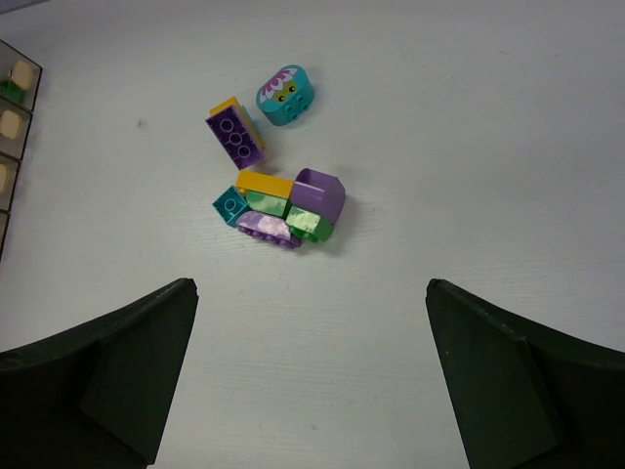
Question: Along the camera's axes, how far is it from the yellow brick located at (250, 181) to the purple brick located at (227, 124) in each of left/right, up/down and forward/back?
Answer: 2.4 cm left, then 5.8 cm up, then 0.3 cm back

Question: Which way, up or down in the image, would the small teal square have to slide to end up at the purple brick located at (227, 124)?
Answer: Up

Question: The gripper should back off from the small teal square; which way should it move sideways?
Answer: Right

